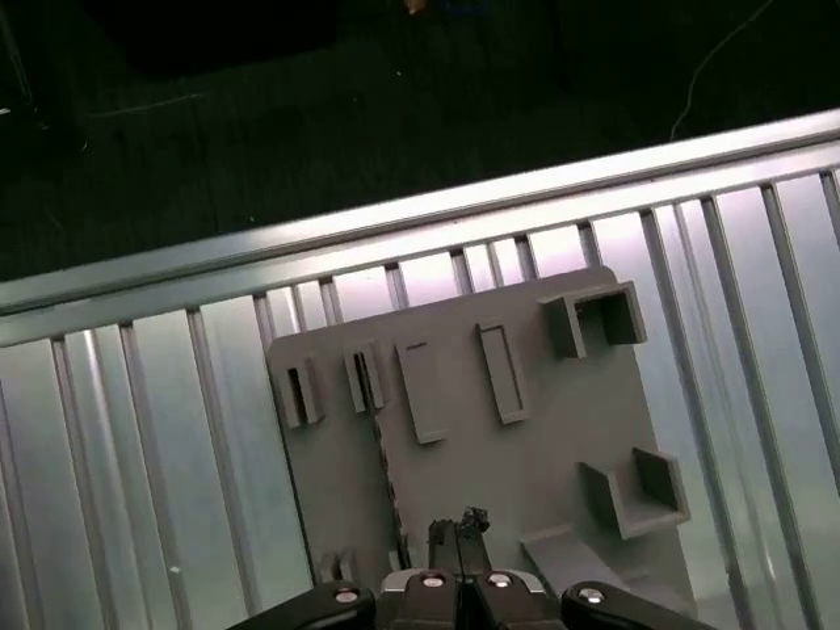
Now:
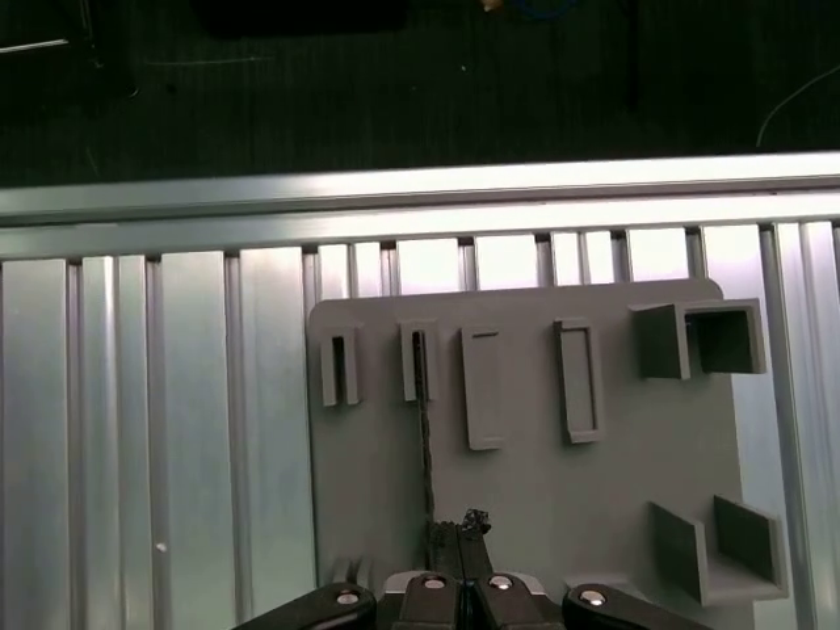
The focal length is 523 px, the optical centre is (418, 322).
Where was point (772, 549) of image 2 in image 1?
[674, 483]
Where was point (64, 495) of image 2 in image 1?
[84, 539]
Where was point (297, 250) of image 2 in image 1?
[248, 297]
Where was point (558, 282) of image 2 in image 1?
[476, 289]
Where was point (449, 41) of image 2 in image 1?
[380, 49]
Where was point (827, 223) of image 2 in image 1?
[697, 201]
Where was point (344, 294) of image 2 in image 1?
[295, 329]
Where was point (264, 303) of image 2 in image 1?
[228, 348]
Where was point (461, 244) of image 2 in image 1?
[389, 269]
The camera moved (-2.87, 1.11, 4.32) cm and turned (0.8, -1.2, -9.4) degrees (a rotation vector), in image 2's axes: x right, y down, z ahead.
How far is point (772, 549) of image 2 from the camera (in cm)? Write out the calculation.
In image 1: (674, 483)
Lens distortion: small
Corrected for the turn = (674, 483) rotated by (-0.8, 1.2, 9.4) degrees = (658, 534)
Parallax in x = 658 − 772 = -114 px
Pixels from centre = 658 − 418 = 240 px
Depth = (focal length × move right − pixels from centre × move ahead) / parallax = (523 × (-2.87) − 240 × 4.32) / (-114) = (-1501.01 − 1036.8) / (-114) = -2537.81 / (-114) = 22.3 cm
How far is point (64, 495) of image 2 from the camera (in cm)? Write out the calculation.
In image 1: (84, 539)
Lens distortion: small
Corrected for the turn = (84, 539) rotated by (-0.8, 1.2, 9.4) degrees = (66, 488)
Parallax in y = 488 − 495 = -7 px, too small to triangulate
Depth ≈ 25.2 cm
